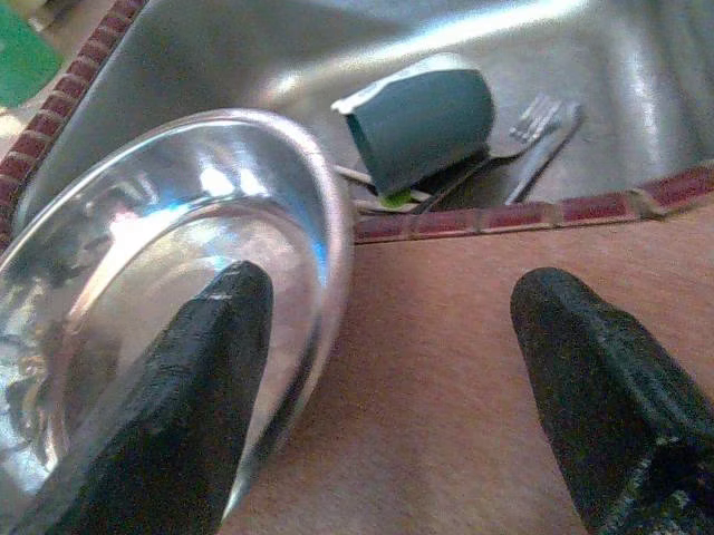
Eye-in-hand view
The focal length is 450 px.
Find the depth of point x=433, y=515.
Approx. 95 mm
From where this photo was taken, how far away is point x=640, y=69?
Approx. 294 mm
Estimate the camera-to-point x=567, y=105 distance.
Approx. 324 mm
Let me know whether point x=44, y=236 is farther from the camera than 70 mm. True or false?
True
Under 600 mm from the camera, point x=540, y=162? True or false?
True
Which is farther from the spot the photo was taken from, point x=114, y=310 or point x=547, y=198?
Point x=547, y=198
